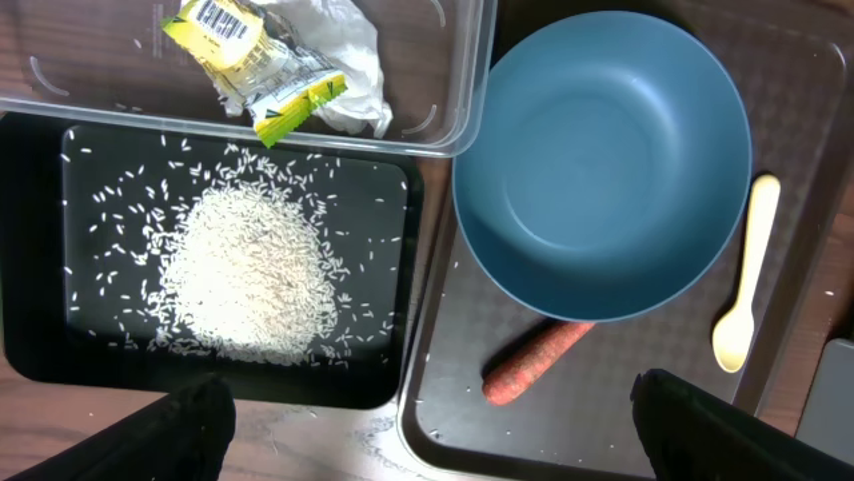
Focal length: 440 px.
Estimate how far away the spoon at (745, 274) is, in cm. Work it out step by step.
Actual span ≈ 16.3 cm
Edge pixels: (724, 370), (767, 175)
Apparent span = √((767 - 724)² + (370 - 175)²) = 200 px
Distance = focal length × actual span / apparent span = 440 × 16.3 / 200 = 35.9 cm
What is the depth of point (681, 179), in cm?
32.3
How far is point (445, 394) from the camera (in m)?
0.36
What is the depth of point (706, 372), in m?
0.37
